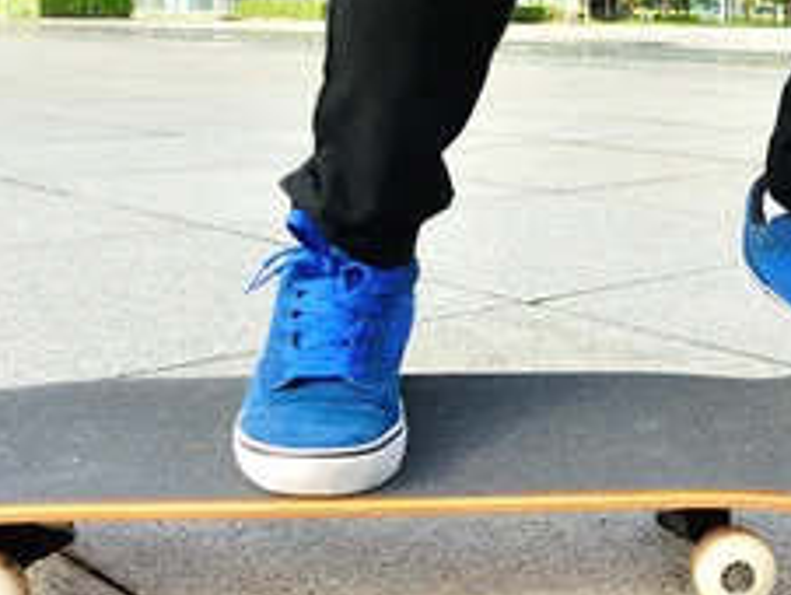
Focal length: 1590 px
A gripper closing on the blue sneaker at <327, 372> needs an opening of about 3.3 inches.
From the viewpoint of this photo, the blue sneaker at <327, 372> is 37.6 inches away.
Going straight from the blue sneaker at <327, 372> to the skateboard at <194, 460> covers 3.8 inches.
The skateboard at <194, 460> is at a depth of 37.6 inches.
